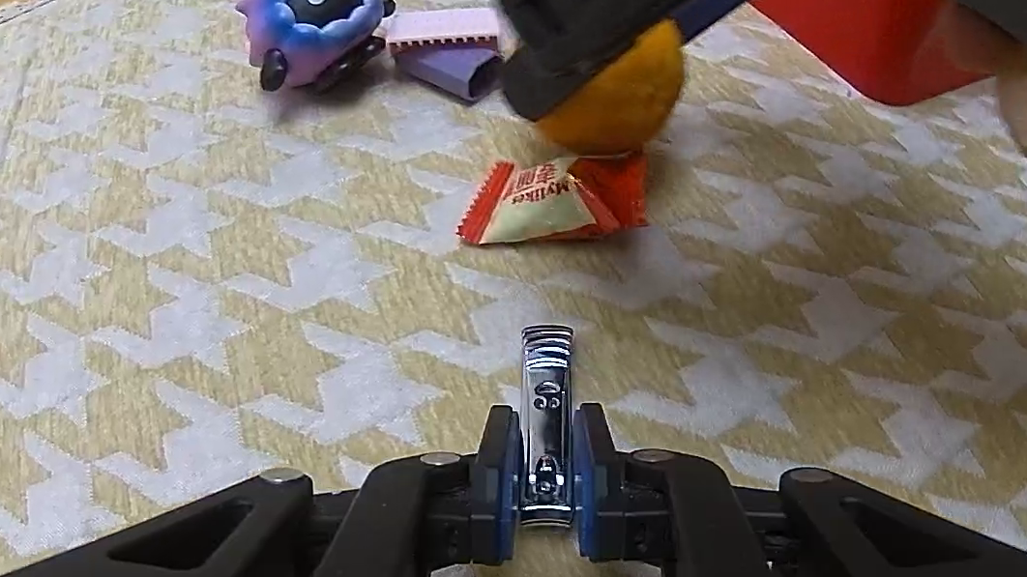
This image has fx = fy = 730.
Direction in the image for moving the toy seen at 311,14 to the red wrapper seen at 575,196? Answer up or down.
Answer: down
For grasp planning: is the width of the red wrapper seen at 575,196 more than 1.2 cm? Answer yes or no.
Answer: yes
Toward which side of the frame must the red wrapper seen at 575,196 be moved to get to the toy seen at 311,14? Say left or right.
Answer: left
